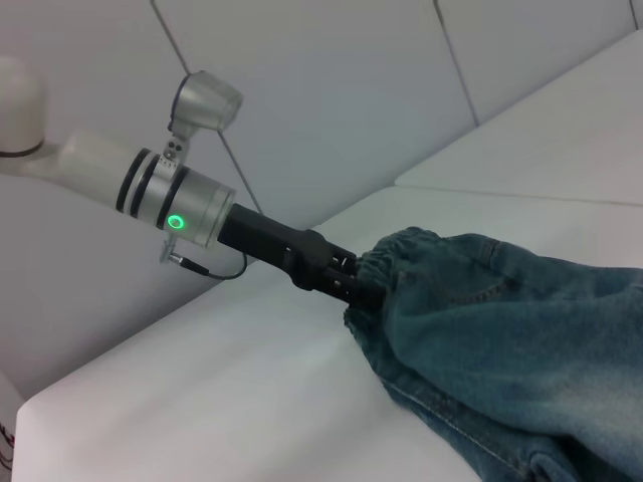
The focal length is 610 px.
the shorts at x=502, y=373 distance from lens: 0.393 metres.
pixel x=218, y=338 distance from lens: 0.678 metres.
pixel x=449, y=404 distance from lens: 0.403 metres.
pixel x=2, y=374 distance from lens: 0.768 metres.
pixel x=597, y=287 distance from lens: 0.435 metres.
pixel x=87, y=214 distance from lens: 0.767 metres.
